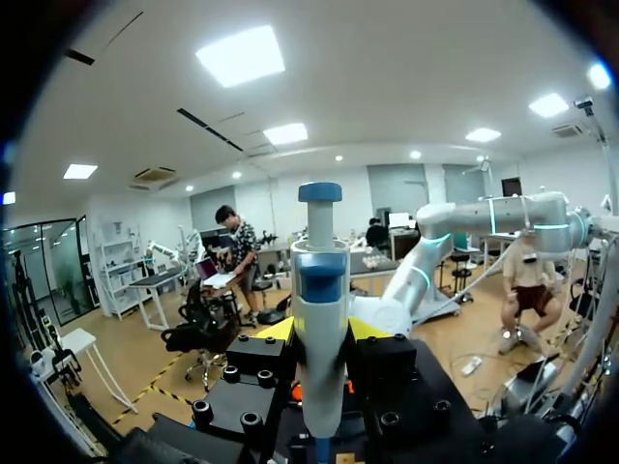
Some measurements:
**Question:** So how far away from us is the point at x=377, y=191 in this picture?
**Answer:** Somewhere near 5.275 m.

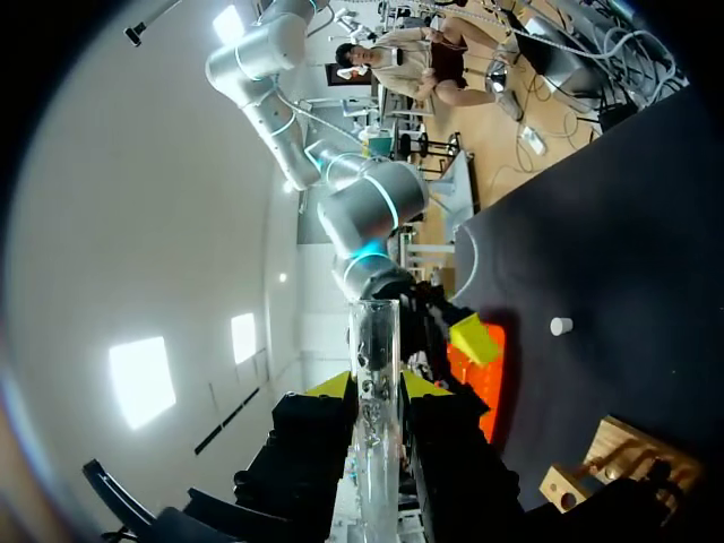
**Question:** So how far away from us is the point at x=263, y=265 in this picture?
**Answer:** Somewhere near 3.656 m.

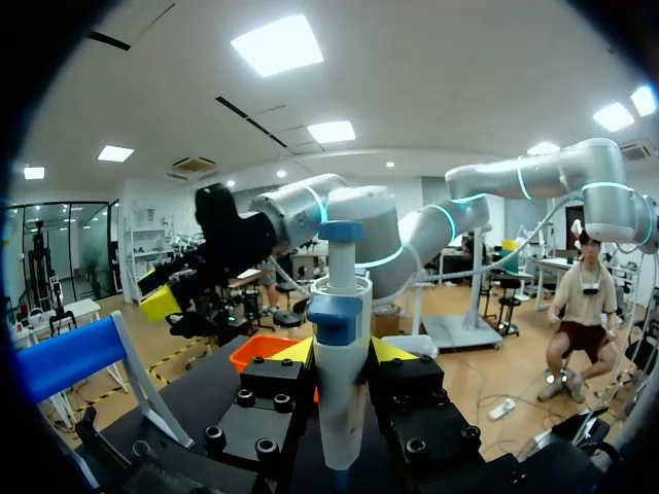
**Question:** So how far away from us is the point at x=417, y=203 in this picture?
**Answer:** Somewhere near 4.989 m.

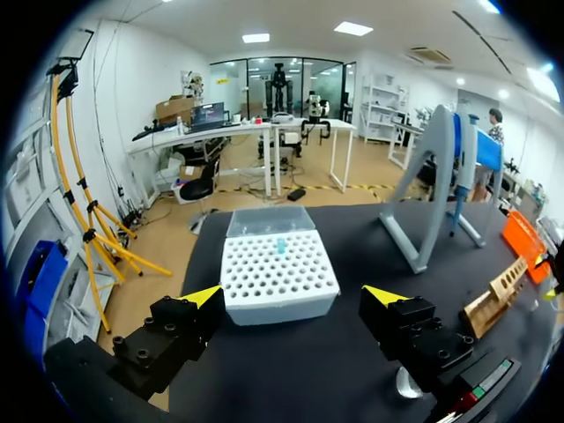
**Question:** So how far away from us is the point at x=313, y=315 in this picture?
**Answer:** Somewhere near 0.221 m.

